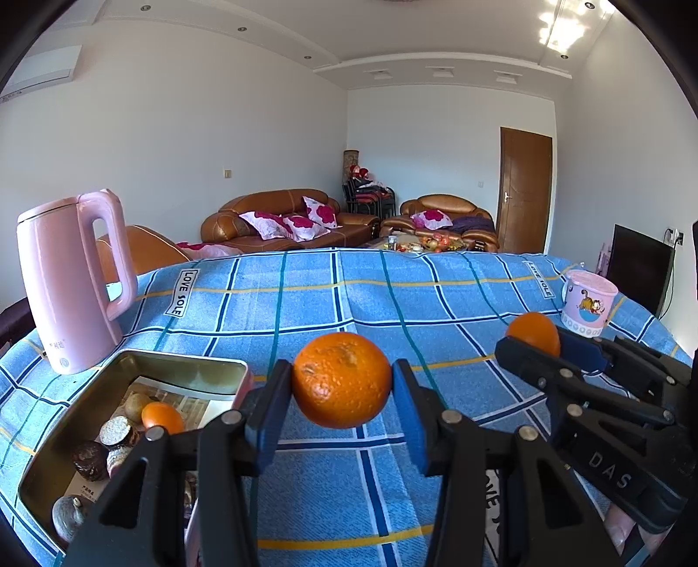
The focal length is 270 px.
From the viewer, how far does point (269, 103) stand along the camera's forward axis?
251.4 centimetres

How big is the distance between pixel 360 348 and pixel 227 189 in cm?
282.5

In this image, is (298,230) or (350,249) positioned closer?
(350,249)

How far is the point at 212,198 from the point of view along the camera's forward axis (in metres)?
2.29

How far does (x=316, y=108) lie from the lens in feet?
10.56

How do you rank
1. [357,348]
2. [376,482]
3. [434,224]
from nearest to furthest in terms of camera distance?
[357,348]
[376,482]
[434,224]

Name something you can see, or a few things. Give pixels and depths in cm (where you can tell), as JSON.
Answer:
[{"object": "pink kettle", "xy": [70, 279]}, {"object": "pink cartoon cup", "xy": [588, 301]}, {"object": "metal tin", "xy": [175, 371], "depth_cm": 20.6}]

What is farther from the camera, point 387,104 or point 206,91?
point 387,104

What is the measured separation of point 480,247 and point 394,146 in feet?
7.42

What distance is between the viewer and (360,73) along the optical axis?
2977 mm

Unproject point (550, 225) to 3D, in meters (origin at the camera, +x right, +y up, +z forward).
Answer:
(3.282, 1.142, 3.122)

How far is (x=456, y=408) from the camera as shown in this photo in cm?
20.5

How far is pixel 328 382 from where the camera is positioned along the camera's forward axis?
10.4cm

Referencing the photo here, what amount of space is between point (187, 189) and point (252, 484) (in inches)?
101.31

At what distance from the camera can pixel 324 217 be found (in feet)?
9.84

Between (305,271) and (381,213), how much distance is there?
3659mm

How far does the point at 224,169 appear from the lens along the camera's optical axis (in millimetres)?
2308

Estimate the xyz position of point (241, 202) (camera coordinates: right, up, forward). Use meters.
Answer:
(-0.993, 0.955, 2.398)
